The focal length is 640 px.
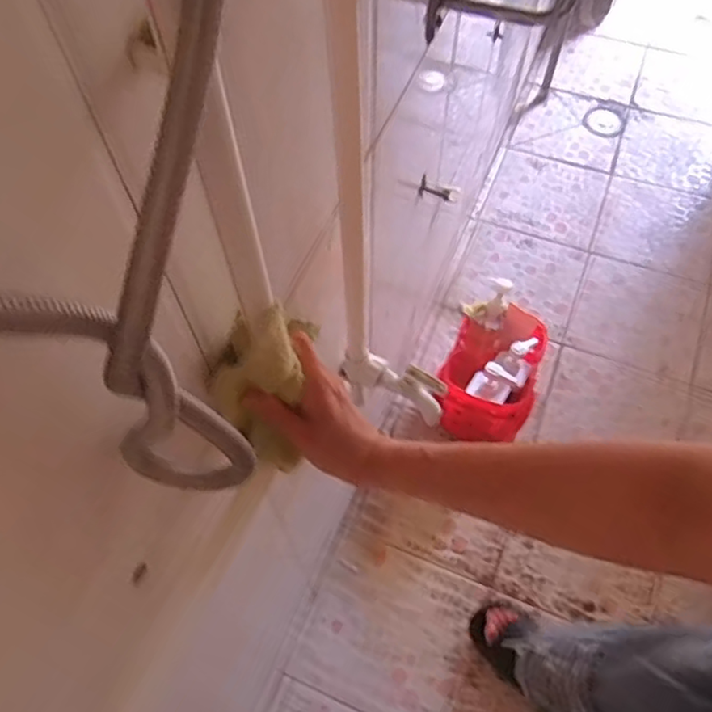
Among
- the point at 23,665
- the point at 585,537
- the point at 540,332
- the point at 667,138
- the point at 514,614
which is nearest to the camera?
the point at 585,537

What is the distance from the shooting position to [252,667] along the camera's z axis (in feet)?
3.723

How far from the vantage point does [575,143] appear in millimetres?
1789

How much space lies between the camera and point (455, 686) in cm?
117.4

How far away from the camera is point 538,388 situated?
1.440 meters

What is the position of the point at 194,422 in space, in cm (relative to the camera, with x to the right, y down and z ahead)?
(-8.0, 3.3, 31.6)

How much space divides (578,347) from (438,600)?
2.142 ft

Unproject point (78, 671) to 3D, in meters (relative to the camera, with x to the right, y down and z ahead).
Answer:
(-0.406, 0.461, 0.934)

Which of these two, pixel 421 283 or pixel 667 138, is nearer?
pixel 421 283

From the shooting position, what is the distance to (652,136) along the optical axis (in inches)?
70.40

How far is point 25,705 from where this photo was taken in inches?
34.69

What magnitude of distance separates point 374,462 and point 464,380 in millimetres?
955

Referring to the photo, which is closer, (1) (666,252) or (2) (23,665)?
(2) (23,665)

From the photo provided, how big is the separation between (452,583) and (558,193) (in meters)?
1.039

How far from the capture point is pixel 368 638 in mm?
1213

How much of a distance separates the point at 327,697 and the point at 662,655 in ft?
2.592

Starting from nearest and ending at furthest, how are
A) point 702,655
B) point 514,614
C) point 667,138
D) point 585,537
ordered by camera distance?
point 585,537, point 702,655, point 514,614, point 667,138

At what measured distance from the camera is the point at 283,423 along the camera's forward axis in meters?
0.454

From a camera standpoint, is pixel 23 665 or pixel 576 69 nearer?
pixel 23 665

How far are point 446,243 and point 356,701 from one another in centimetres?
101.6

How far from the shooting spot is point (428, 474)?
1.452 feet

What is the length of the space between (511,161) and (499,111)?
0.747 feet

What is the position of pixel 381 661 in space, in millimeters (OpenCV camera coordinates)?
(48, 567, 1196)
